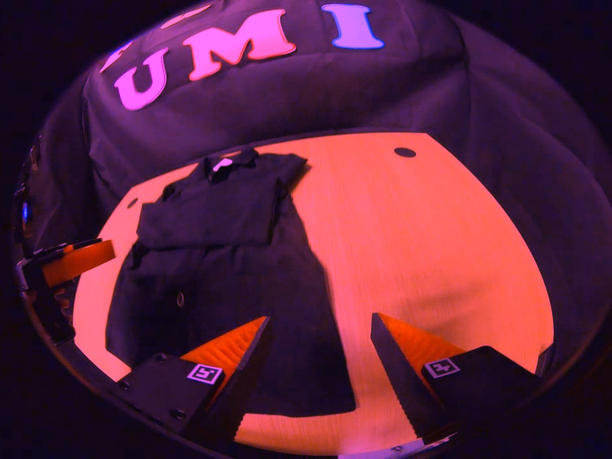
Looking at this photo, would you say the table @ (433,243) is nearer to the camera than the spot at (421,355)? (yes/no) no
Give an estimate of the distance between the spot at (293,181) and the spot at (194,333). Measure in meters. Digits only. 0.299
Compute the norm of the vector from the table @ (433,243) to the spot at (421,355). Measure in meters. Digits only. 0.181
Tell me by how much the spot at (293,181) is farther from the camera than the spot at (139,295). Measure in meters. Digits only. 0.139
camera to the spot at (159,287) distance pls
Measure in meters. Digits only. 0.223
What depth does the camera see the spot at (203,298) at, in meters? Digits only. 0.207
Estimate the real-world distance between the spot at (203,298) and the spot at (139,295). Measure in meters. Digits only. 0.124
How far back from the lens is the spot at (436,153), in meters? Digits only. 0.370
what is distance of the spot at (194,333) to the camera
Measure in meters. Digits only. 0.175
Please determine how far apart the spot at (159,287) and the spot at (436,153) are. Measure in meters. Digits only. 0.575
